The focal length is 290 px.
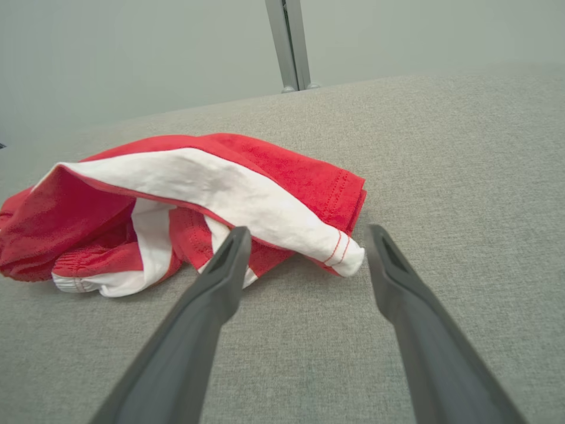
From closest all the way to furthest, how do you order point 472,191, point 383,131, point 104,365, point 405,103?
1. point 104,365
2. point 472,191
3. point 383,131
4. point 405,103

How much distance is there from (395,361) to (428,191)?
135 millimetres

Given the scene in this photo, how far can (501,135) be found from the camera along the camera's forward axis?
0.858 ft

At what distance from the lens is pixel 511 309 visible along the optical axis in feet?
0.54

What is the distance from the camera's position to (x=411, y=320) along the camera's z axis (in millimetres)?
70

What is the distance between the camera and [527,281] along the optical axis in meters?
0.17

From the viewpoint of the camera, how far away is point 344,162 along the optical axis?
275 mm

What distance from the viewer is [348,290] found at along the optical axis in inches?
7.52

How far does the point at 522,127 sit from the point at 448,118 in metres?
0.07

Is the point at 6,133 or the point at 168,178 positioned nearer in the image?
the point at 168,178

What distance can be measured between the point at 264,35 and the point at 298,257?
64.7cm

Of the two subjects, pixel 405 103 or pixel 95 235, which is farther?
pixel 405 103

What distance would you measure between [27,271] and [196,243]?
0.13m

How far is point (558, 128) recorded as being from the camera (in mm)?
256

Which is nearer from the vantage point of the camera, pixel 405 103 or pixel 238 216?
pixel 238 216

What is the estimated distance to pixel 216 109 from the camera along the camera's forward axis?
43.5 cm

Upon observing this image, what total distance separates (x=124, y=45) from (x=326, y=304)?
82.4 centimetres

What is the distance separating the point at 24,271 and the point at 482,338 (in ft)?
1.01

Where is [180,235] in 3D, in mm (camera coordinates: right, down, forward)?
(-69, 17, 204)

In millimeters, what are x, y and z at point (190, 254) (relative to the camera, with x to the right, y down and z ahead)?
(-60, 29, 197)

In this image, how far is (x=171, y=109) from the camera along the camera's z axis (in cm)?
83.3

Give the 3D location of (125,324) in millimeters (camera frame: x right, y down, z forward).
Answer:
(-111, 80, 210)

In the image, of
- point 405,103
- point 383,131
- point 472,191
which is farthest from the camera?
point 405,103
